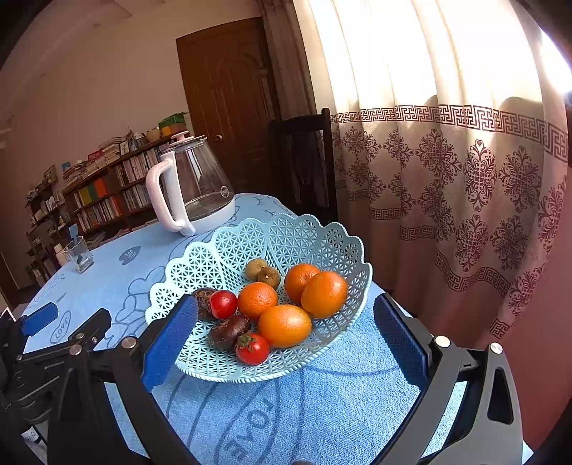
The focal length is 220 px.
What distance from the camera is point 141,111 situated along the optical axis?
4.812 feet

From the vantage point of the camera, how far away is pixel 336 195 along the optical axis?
4.081 ft

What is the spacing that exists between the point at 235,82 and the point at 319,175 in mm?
1280

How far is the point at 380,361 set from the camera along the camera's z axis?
13.8cm

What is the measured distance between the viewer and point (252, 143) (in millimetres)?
1879

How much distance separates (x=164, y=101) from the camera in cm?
150.7

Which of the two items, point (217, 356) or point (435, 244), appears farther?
point (435, 244)

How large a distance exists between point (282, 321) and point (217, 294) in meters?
0.07

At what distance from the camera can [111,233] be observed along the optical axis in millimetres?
1867

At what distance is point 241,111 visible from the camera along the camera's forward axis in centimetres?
173.0

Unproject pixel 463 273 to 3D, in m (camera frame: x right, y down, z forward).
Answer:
(0.441, 0.095, 0.398)

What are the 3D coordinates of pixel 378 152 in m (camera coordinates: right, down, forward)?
(0.352, -0.305, 0.724)

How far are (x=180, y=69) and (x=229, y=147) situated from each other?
945mm

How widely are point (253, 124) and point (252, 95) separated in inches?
11.01

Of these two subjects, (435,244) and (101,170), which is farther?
(101,170)

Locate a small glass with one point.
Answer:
[78,254]

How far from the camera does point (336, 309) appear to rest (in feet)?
0.55

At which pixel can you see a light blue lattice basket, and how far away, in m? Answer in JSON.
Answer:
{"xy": [304, 236], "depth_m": 0.266}

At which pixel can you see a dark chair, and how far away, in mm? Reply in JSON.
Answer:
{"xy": [304, 164], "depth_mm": 1205}

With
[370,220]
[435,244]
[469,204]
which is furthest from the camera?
[370,220]

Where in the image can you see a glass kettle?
(195, 185)
